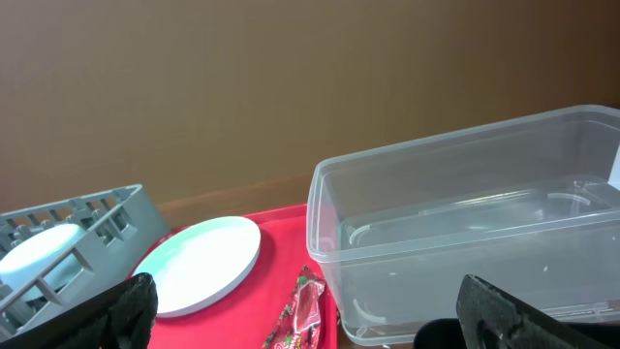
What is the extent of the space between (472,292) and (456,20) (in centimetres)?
54.3

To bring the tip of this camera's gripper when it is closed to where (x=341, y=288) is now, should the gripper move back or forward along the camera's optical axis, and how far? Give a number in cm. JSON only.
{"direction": "forward", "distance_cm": 17.1}

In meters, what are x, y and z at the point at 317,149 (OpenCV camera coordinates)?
(0.020, -0.046, 0.618)

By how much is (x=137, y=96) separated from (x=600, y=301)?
705mm

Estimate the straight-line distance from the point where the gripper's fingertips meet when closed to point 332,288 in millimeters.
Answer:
185

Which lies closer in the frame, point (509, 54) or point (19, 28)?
point (509, 54)

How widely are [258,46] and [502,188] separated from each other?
435mm

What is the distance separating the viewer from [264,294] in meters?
0.36

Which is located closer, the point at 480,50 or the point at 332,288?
the point at 332,288

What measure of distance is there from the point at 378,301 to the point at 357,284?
30 millimetres

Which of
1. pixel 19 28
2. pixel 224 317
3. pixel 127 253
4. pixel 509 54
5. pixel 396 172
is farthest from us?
pixel 19 28

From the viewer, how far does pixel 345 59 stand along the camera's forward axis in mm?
544

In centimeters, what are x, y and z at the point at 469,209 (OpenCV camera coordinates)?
(20.1, 4.5, 38.7)

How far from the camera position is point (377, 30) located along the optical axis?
1.712ft

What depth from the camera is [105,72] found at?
23.04 inches

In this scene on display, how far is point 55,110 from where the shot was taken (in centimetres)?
62.5

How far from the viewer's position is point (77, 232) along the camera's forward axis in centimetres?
42.9

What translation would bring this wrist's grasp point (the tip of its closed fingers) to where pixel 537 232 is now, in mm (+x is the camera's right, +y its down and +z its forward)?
(155, 5, 114)

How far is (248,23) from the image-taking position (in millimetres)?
532

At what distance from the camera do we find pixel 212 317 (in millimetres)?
348

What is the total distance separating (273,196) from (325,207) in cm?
25.0

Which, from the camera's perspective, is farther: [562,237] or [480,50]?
[480,50]

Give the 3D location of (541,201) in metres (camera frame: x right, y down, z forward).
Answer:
(0.274, 0.033, 0.365)

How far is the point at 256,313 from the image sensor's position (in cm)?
33.6

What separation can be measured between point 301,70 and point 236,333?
1.396 feet

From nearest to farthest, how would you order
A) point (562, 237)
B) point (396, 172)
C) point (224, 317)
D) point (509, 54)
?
point (562, 237), point (224, 317), point (396, 172), point (509, 54)

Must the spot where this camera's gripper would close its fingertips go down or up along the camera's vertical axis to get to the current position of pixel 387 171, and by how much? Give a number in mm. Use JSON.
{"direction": "up", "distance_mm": 38}
